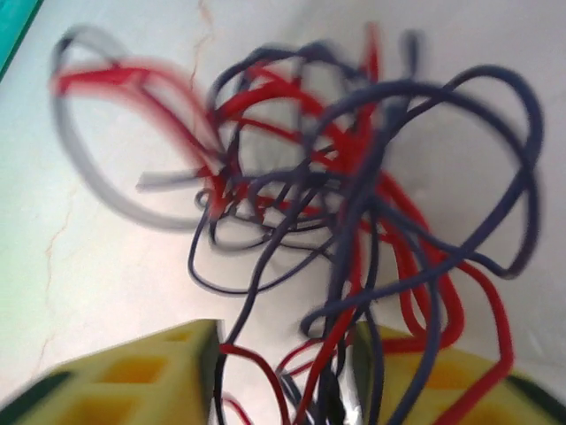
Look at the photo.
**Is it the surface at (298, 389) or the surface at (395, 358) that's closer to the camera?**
surface at (395, 358)

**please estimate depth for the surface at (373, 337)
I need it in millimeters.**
78

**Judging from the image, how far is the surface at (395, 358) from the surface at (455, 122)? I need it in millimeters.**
60

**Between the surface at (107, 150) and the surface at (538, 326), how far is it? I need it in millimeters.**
160

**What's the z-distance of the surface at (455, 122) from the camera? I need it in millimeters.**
89

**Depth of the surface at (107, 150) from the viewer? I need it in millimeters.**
146

